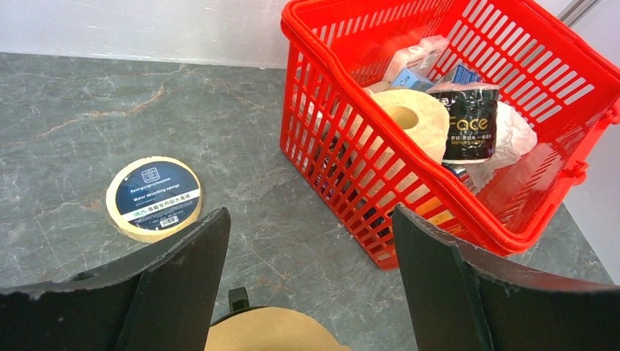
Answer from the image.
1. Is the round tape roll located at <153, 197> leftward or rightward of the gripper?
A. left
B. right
A. left
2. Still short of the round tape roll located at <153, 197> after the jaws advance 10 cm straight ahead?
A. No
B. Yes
B. Yes
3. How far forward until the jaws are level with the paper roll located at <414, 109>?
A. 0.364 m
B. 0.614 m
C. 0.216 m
C. 0.216 m
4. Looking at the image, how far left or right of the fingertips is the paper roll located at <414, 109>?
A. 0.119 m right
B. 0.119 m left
A. 0.119 m right
